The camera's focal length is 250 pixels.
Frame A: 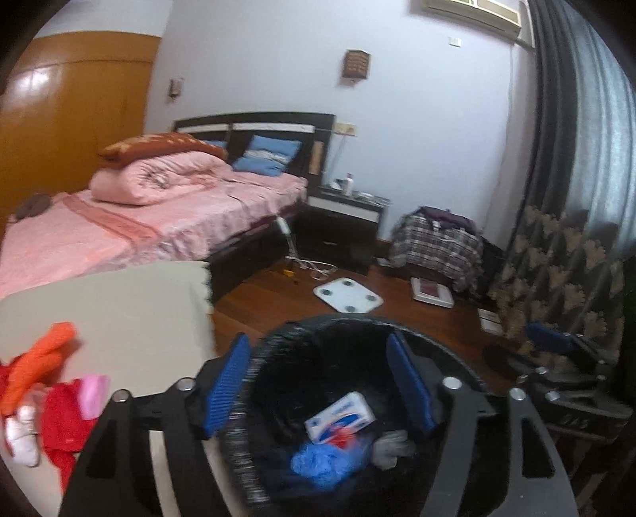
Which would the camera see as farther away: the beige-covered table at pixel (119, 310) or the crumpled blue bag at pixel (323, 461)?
The beige-covered table
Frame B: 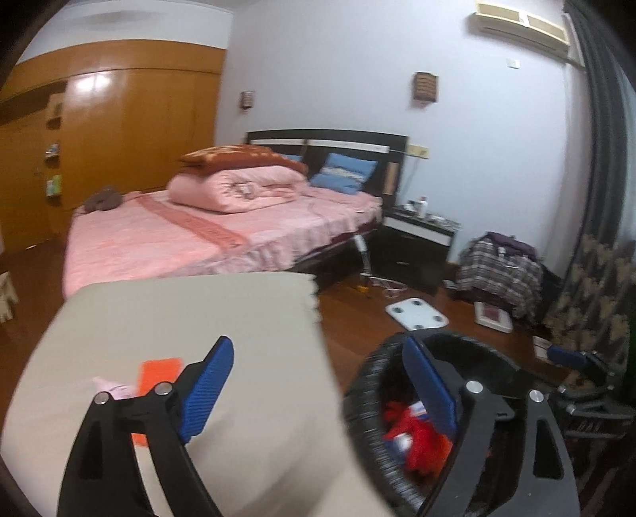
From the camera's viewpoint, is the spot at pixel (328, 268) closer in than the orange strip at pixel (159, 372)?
No
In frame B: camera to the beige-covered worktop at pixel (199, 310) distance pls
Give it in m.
About 0.40 m
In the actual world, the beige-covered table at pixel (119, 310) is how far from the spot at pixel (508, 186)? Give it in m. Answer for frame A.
About 2.04 m
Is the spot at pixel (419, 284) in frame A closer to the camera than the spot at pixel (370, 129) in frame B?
Yes
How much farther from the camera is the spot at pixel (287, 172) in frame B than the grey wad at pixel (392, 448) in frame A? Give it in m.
1.10 m
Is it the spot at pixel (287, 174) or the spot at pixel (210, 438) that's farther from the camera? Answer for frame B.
The spot at pixel (287, 174)
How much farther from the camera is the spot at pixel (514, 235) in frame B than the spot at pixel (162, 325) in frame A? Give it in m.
1.04 m
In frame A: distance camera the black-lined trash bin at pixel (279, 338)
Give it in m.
About 0.27 m
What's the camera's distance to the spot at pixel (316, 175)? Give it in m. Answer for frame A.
About 1.73 m
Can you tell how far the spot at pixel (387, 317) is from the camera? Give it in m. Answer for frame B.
About 1.27 m
